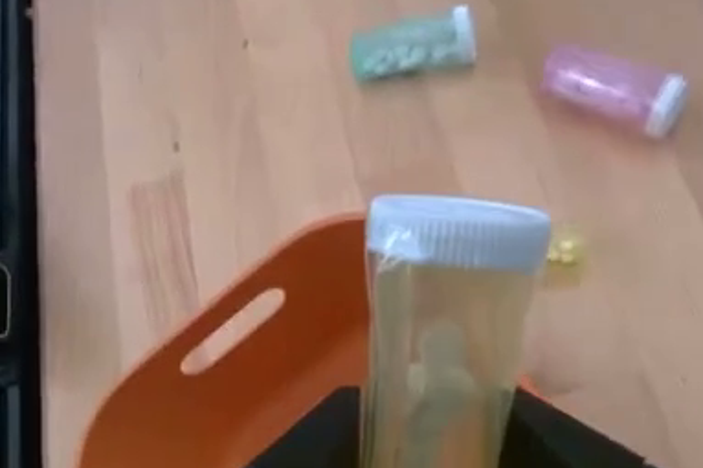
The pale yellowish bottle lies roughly 0.8 inches from the fingertips.
